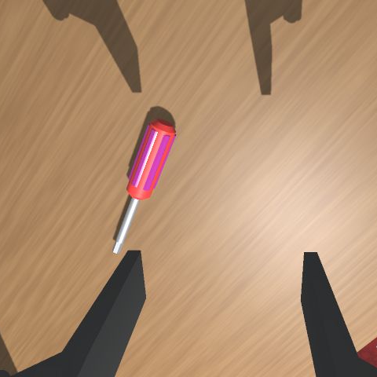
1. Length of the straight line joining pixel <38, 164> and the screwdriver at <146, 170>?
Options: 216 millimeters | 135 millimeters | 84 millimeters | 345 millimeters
84 millimeters
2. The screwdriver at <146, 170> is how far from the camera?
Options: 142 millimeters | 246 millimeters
246 millimeters
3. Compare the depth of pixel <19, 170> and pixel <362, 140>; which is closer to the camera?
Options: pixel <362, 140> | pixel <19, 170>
pixel <362, 140>
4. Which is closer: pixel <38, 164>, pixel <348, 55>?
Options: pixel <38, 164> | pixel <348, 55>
pixel <348, 55>
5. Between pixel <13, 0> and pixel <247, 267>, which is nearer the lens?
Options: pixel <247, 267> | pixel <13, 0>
pixel <13, 0>
